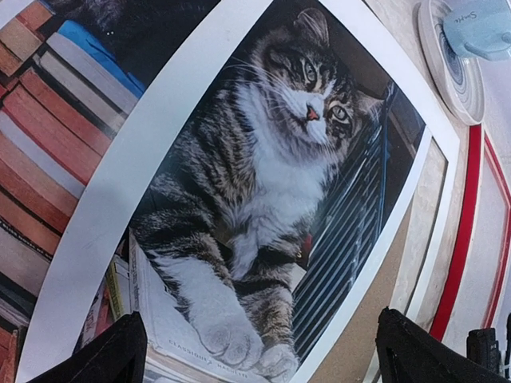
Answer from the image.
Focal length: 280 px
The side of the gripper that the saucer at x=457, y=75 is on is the right.
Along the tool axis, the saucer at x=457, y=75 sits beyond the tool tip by 274 millimeters.
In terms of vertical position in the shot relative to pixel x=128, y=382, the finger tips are further up.
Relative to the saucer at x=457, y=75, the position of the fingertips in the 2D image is lower.
